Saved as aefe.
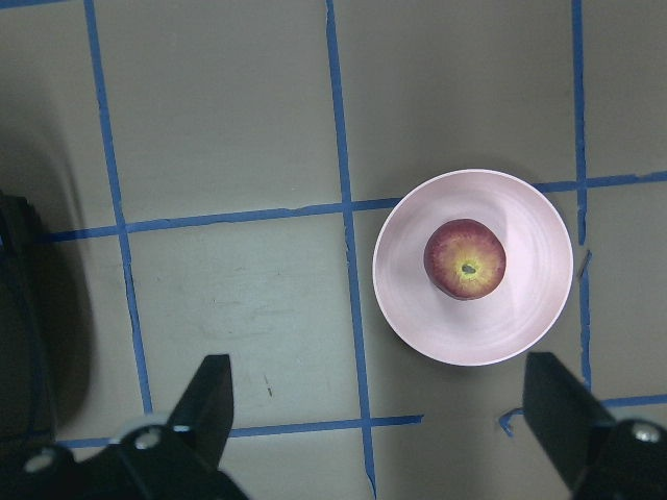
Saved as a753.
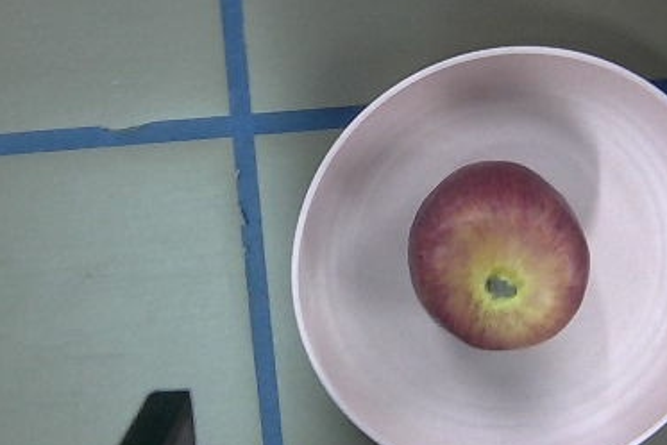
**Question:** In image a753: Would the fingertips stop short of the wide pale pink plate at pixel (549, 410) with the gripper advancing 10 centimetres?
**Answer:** yes

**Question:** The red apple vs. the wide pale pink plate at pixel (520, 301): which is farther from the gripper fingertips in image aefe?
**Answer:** wide pale pink plate

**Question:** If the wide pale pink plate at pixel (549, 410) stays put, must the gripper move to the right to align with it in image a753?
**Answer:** yes

